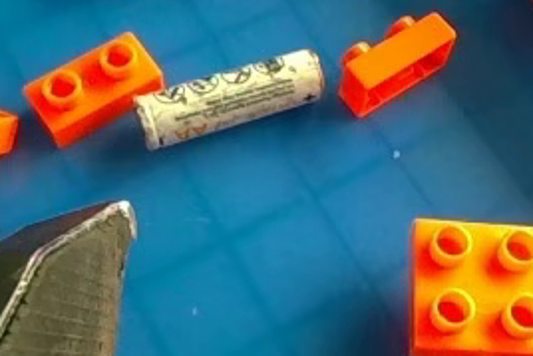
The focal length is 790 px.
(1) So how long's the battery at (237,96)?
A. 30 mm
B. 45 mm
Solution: B
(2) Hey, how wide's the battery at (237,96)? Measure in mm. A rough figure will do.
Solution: 13 mm
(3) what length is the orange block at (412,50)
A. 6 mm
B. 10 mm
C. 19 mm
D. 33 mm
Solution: D
